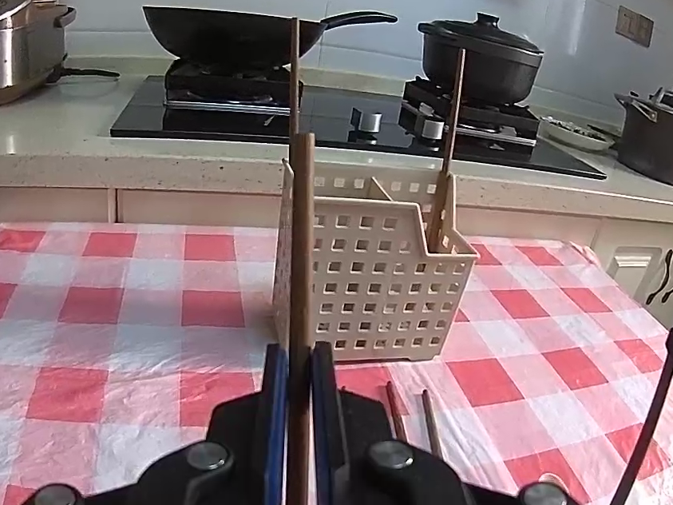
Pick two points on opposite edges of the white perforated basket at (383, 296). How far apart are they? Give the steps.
Actual size ~ 15.9 cm
Edge pixels: (390, 360), (396, 169)
Apparent size = sqrt((396 - 390)**2 + (360 - 169)**2) = 191 px
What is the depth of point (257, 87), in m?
0.736
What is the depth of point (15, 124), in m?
0.588
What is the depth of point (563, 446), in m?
0.326
